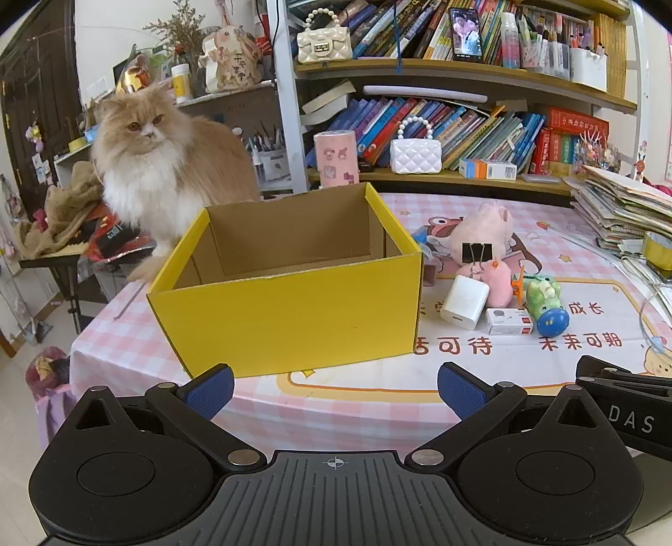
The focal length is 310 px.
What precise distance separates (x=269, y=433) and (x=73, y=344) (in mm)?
357

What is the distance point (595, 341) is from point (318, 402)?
33.9 centimetres

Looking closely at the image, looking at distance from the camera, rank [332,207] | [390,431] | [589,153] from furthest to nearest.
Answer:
[589,153]
[332,207]
[390,431]

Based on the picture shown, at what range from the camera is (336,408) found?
27.2 centimetres

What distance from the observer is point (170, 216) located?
44.8cm

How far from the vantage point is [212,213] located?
41.9 centimetres

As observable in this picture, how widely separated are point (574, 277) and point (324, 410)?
425mm

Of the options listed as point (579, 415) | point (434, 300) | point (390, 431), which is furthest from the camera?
point (434, 300)

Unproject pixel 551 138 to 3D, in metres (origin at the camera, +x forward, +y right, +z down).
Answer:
(0.659, 0.606, -0.428)

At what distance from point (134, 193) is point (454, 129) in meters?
0.72

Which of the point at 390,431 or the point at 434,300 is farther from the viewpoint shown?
the point at 434,300

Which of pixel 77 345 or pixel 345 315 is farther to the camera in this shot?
pixel 77 345

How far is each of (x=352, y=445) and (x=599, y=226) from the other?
2.154 ft

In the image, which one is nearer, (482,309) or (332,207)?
(482,309)

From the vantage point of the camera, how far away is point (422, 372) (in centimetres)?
29.5

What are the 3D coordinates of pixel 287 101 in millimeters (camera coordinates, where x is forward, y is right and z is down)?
(640, -118, -446)

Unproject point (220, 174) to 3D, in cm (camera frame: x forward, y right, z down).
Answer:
(47.4, -19.5, -19.3)

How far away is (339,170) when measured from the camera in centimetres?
61.7

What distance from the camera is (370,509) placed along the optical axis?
0.05 m

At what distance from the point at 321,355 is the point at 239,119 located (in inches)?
38.87

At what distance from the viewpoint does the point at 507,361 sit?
290 millimetres

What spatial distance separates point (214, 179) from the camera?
1.529 feet

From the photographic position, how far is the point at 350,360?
0.31 metres
